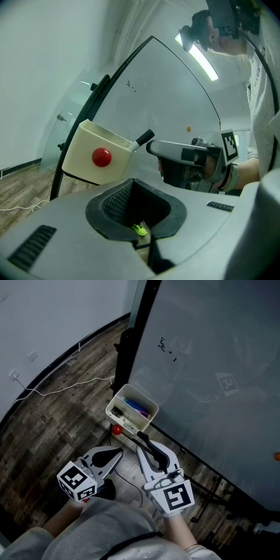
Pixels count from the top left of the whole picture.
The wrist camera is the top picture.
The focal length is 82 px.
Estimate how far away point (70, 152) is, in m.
0.12
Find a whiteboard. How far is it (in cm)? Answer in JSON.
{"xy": [176, 92], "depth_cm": 37.9}
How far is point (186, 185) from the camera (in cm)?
14.7
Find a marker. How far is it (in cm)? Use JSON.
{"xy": [142, 138], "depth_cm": 17.0}
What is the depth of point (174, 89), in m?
0.38
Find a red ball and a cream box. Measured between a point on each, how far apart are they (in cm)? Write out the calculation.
Red ball: pixel (101, 156), depth ≈ 11.9 cm
Cream box: pixel (80, 151), depth ≈ 12.3 cm
Gap across the image ≈ 4.0 cm
Depth gap = 12.3 − 11.9 = 0.4 cm
Straight-line distance = √(gap across the image² + depth gap²) = √(4.0² + 0.4²) = 4.0 cm
